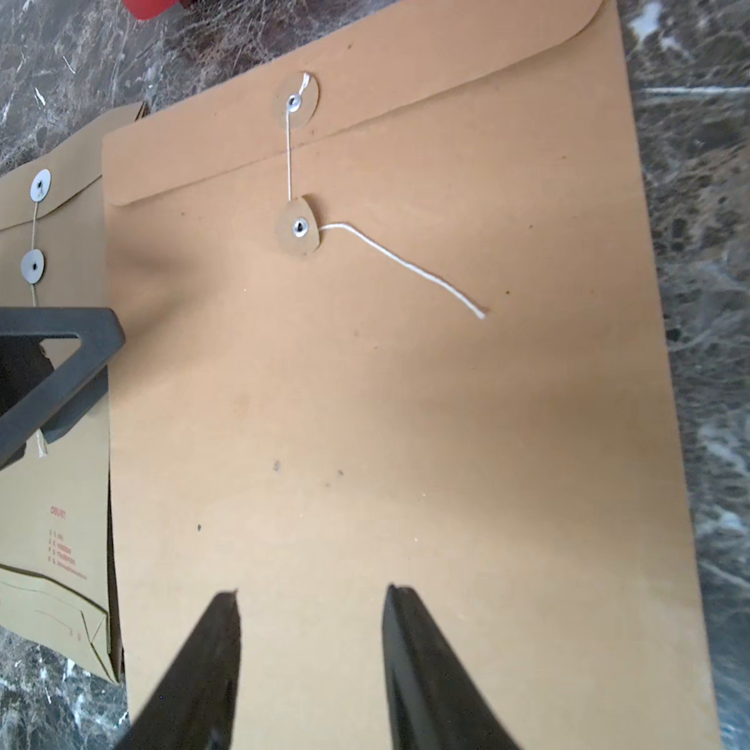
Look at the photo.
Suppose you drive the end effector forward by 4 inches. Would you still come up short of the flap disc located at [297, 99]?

Yep

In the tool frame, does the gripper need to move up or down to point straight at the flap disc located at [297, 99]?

Up

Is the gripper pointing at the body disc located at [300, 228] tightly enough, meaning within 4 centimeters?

Nope

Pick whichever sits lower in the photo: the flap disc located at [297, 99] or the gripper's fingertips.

The gripper's fingertips

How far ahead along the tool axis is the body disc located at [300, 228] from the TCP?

About 0.137 meters

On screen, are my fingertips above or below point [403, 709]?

Above

